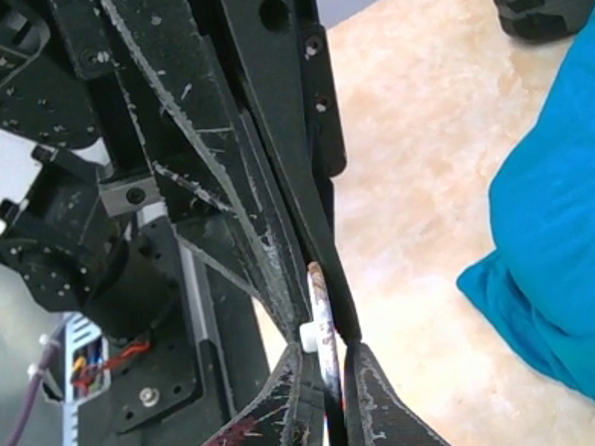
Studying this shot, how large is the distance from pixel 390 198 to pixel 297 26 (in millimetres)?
337

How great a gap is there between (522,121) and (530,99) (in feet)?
0.07

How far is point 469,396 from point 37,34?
0.28 metres

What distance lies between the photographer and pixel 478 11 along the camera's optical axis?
59.1cm

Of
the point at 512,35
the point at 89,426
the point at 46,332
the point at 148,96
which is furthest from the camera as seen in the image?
the point at 46,332

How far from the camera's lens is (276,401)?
103 mm

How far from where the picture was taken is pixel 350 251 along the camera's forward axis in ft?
1.58

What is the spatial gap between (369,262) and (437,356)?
9.7 centimetres

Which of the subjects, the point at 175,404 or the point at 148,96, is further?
the point at 175,404

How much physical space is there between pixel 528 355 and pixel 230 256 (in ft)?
0.76

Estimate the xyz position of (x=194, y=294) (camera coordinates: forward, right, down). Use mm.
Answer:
(523, -80, 57)

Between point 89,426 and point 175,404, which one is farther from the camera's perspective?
point 89,426

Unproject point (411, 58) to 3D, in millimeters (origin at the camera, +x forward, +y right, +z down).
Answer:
(592, 103, -147)

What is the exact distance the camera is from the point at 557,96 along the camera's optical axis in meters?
0.41

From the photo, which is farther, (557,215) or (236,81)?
(557,215)

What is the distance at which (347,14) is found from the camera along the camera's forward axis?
71.9 cm

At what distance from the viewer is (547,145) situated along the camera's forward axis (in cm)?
40.3

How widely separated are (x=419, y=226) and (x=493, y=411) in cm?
15.3

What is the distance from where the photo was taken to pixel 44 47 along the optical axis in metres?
0.27

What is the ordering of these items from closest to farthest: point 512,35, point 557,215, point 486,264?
point 557,215
point 486,264
point 512,35

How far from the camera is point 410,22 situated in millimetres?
628

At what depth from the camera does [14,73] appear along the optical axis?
0.28 meters

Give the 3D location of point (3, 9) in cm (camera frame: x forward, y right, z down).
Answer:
(27.8, -11.7, -8.5)
